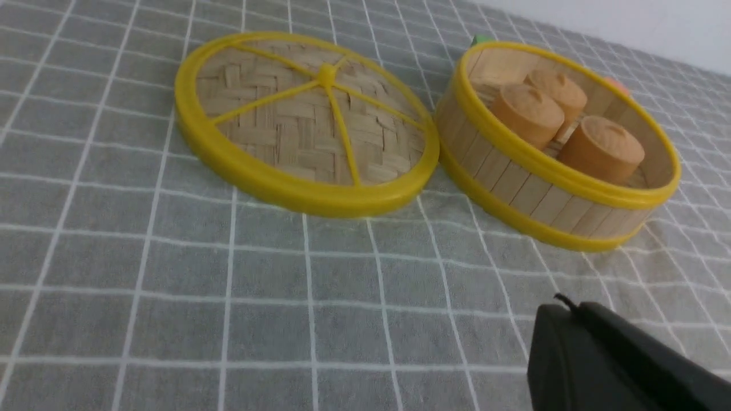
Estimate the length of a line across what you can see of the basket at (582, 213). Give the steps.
Physical size ≈ 19.0 cm
Opposite edges: (448, 88), (654, 208)
Size in pixels = sqrt((654 - 448)^2 + (208 - 88)^2) = 238 px
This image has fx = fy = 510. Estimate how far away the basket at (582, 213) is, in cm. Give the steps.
Distance from the camera = focal length * physical size / size in pixels = 510 * 19.0 / 238 = 40.7 cm
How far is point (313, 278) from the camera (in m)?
0.318
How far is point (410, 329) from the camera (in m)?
0.316
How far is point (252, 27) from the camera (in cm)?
50.9
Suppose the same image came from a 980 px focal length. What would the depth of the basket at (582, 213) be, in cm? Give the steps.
Distance from the camera = focal length * physical size / size in pixels = 980 * 19.0 / 238 = 78.2 cm
